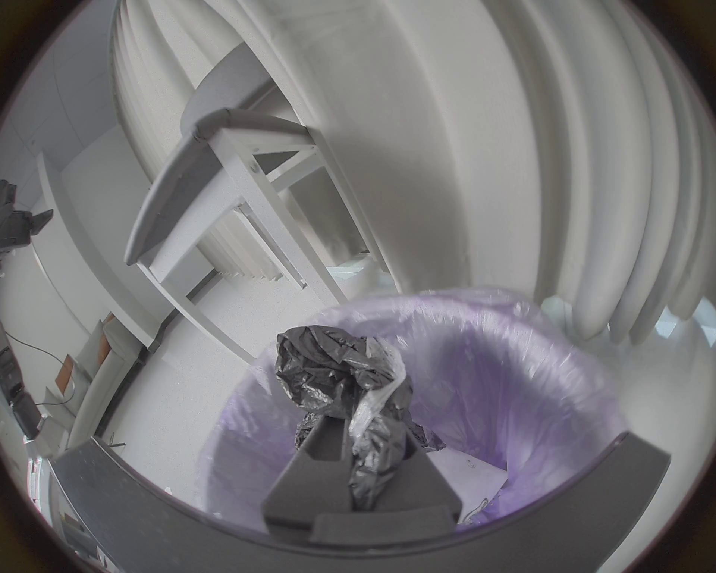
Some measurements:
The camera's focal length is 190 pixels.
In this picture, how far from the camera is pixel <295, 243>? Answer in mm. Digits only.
215
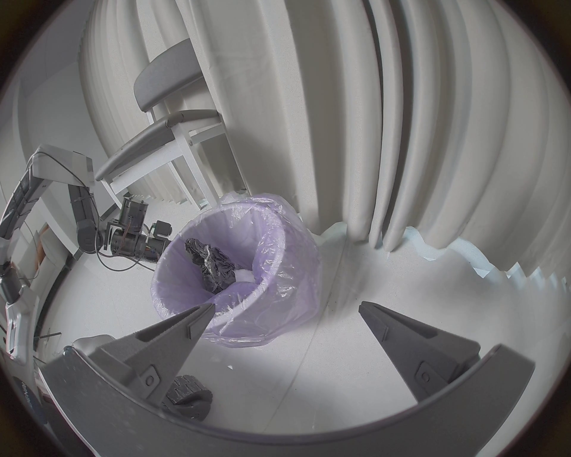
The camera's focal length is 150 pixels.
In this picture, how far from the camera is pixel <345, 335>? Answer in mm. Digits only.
288
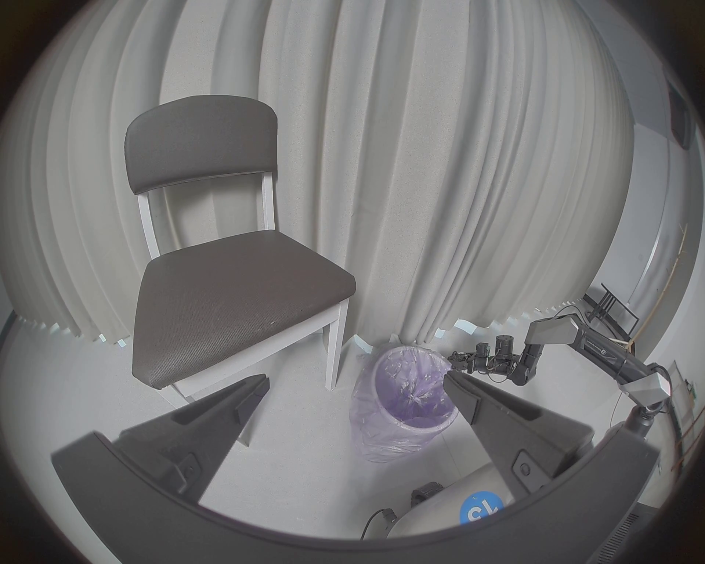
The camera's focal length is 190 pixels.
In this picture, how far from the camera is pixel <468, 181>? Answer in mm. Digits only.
422
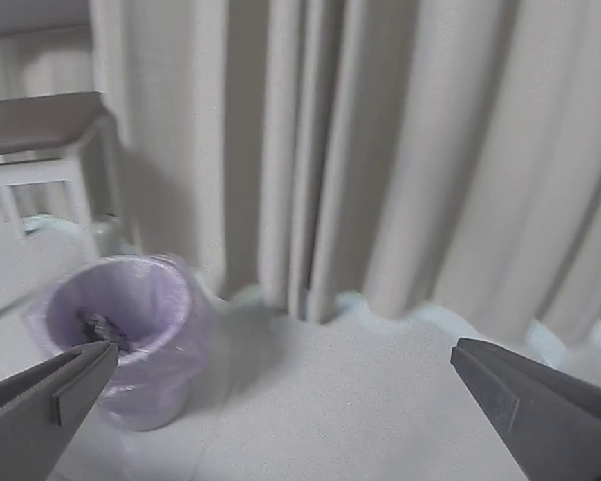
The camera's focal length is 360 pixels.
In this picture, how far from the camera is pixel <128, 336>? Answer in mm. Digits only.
589
